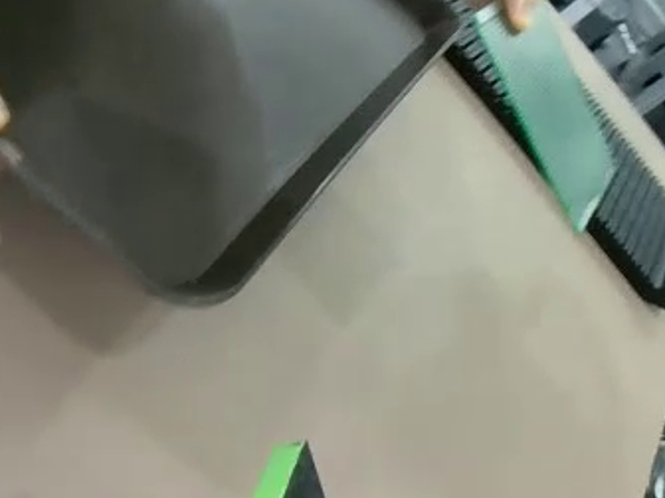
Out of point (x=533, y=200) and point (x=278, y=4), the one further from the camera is point (x=533, y=200).
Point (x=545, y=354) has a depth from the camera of 60.5 cm.
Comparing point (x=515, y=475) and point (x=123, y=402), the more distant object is point (x=515, y=475).
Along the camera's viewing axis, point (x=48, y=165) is 35.7 cm out.
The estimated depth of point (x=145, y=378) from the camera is 40.4 cm.
